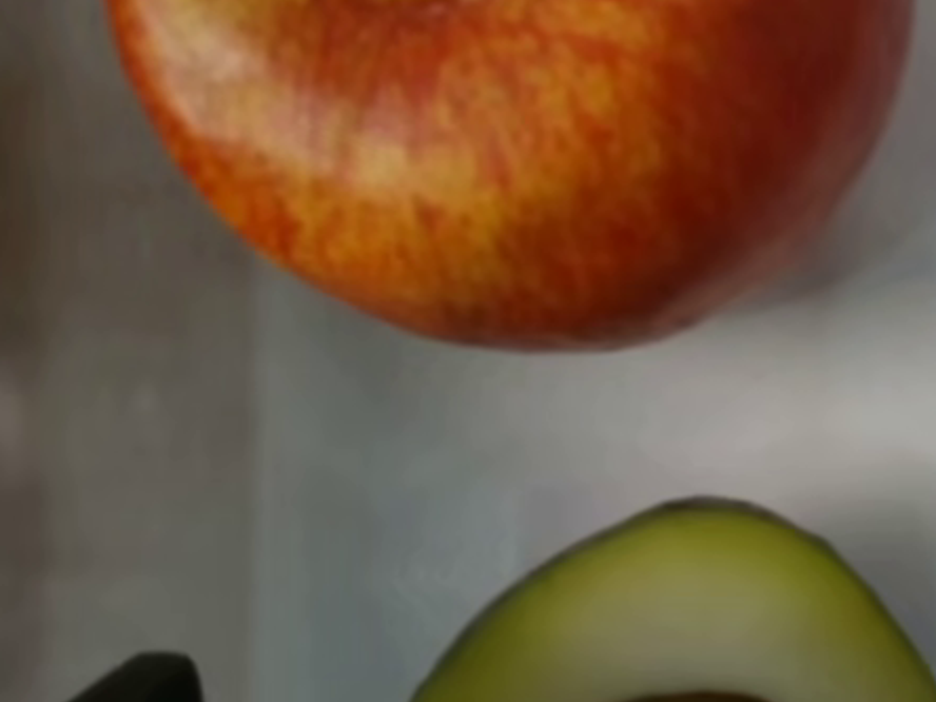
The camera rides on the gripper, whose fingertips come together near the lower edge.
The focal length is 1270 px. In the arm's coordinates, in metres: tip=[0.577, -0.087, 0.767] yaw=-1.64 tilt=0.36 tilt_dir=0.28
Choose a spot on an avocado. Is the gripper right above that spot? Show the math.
Avocado: at (671, 700)
Going straight down, the gripper lands at: (713, 664)
Offset right in the image ≈ -0.005 m
Offset up in the image ≈ -0.003 m
Image right, in the arm's axes = (cos(yaw), sin(yaw)) = (cos(-1.64), sin(-1.64)) = (-0.069, -0.998)
Image up, in the arm's axes = (-sin(yaw), cos(yaw)) = (0.998, -0.069)
Move = offset right × image right + offset up × image up = -0.005 × (-0.069, -0.998) + (-0.003) × (0.998, -0.069) = (-0.003, 0.005) m
Target = tip + move = (0.577, -0.087) + (-0.003, 0.005) = (0.574, -0.082) m
Distance to move = √((-0.003)² + 0.005²) = 0.006 m
Lined up (within 0.02 m)? 0.006 < 0.02, so yes
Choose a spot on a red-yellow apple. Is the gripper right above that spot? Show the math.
Red-yellow apple: at (502, 89)
Going straight down, the gripper lands at: (713, 664)
Offset right in the image ≈ -0.015 m
Offset up in the image ≈ 0.054 m
Image right, in the arm's axes = (cos(yaw), sin(yaw)) = (cos(-1.64), sin(-1.64)) = (-0.069, -0.998)
Image up, in the arm's axes = (-sin(yaw), cos(yaw)) = (0.998, -0.069)
Move = offset right × image right + offset up × image up = -0.015 × (-0.069, -0.998) + 0.054 × (0.998, -0.069) = (0.055, 0.011) m
Target = tip + move = (0.577, -0.087) + (0.055, 0.011) = (0.632, -0.076) m
Distance to move = √(0.055² + 0.011²) = 0.056 m
Lined up (within 0.02 m)? 0.056 ≥ 0.02, so no
